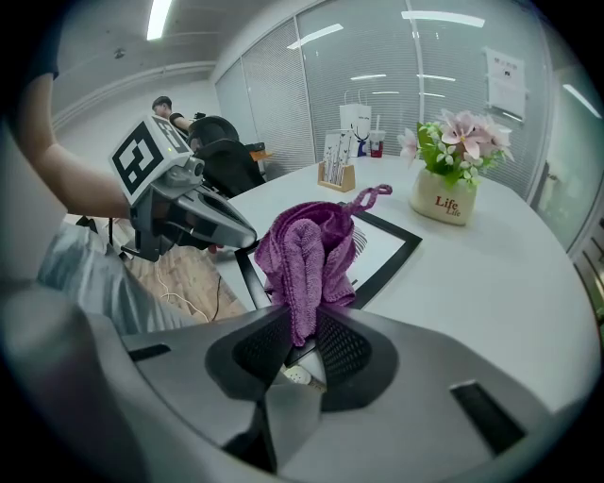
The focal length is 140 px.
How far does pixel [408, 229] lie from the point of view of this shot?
That's 197 millimetres.

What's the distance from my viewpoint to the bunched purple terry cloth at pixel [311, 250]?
109 millimetres.

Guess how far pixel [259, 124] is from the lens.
Somewhere near 1845 millimetres.

